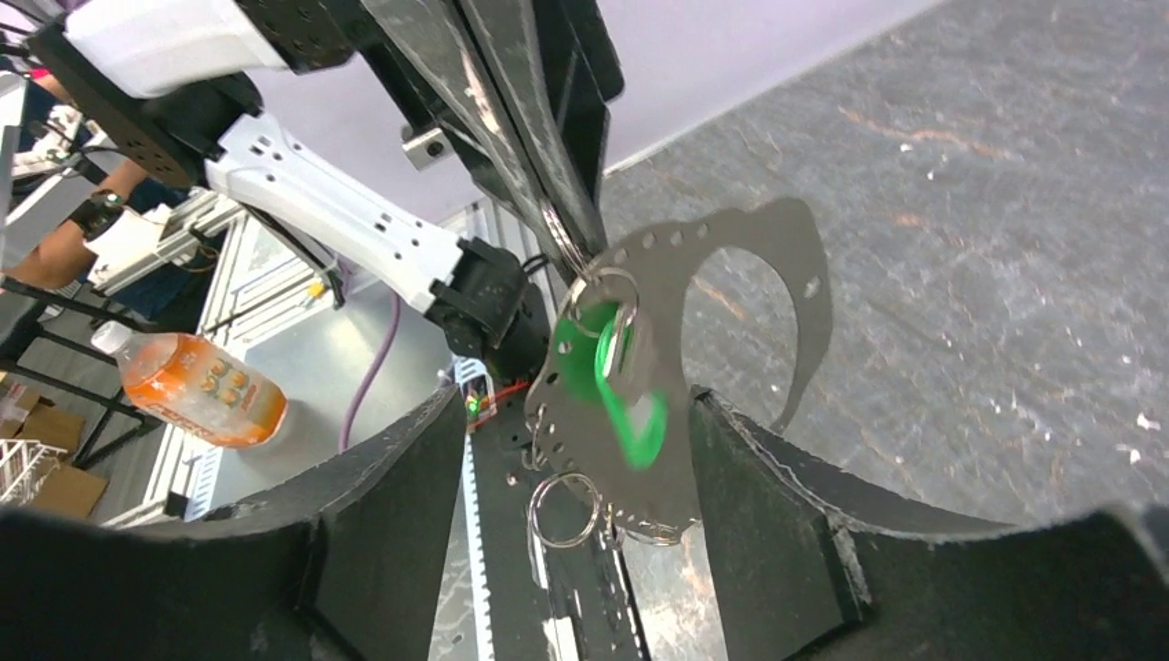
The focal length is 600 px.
If the green-headed key located at column 612, row 379 should be pushed away from the orange bottle located at column 193, row 386, do the fingers go on its right or left side in the camera image?
A: right B: left
-> B
Dragging both straight at the camera, does the green-headed key located at column 612, row 379 reach it after the orange bottle located at column 193, row 386?
A: no B: yes
-> A
If this photo were flipped left-to-right, would the orange bottle located at column 193, row 386 be to the right or left of the green-headed key located at column 612, row 379?
A: right B: left
-> A
